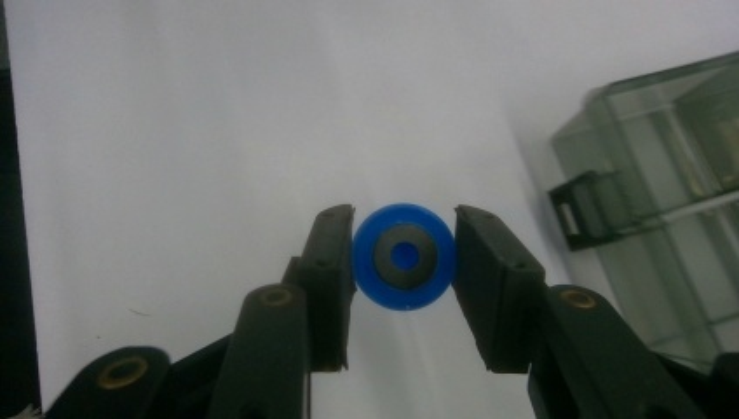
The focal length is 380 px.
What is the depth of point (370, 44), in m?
0.175
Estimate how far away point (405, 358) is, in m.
0.144
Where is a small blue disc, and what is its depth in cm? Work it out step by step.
Position in the image: (401, 213)
Edges: (403, 205), (403, 309)
Size in the image = 309 − 205 = 104 px
Actual size ≈ 2.4 cm
Distance from the camera = focal length × actual size / size in the image = 380 × 2.4 / 104 = 8.8 cm
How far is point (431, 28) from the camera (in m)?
0.179
